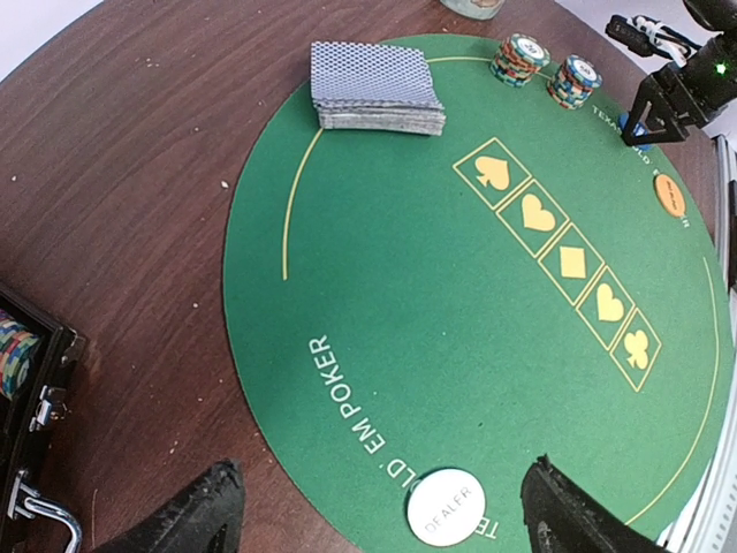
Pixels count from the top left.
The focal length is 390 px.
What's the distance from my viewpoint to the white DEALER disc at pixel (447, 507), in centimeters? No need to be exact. Roughly 20 centimeters.
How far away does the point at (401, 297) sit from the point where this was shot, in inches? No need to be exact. Roughly 9 inches.
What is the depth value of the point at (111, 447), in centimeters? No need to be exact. Roughly 17 centimeters.
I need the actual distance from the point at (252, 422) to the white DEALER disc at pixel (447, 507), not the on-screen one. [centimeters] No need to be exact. Roughly 12 centimeters.
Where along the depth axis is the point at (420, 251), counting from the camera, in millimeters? Roughly 240 millimeters.
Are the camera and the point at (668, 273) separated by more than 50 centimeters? No.
